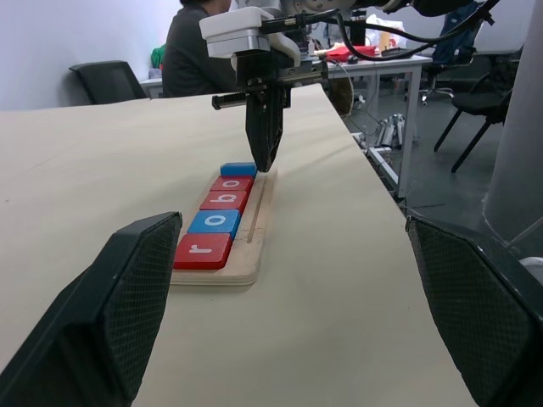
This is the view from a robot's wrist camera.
the depth at pixel column 470, row 264, in centimetres?
7.1 cm
For this image, determine the depth of pixel column 476, row 250. I need it in centimetres.
7.0 cm
How much distance separates the camera from pixel column 109, row 272, in centimetres?
6.3 cm
